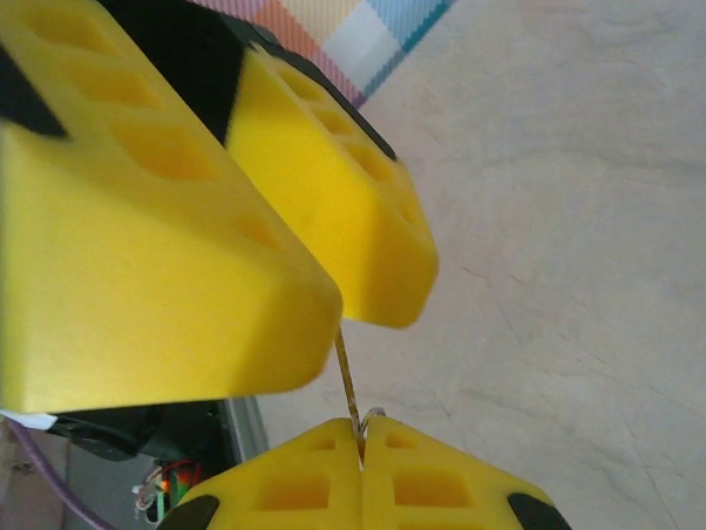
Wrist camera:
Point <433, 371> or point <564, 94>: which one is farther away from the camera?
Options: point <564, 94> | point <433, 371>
point <564, 94>
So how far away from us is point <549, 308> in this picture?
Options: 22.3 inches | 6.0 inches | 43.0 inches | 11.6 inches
11.6 inches
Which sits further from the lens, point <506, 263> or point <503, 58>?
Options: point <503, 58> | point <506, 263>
point <503, 58>
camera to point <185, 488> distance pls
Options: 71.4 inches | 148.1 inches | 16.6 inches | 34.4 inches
16.6 inches
